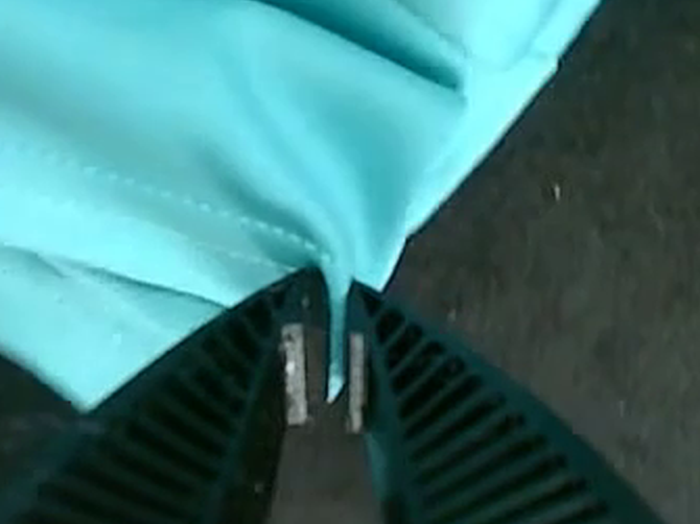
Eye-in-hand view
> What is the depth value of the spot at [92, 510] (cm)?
9.1 cm
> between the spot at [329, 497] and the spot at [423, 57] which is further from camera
the spot at [329, 497]
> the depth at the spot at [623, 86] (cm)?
15.1 cm
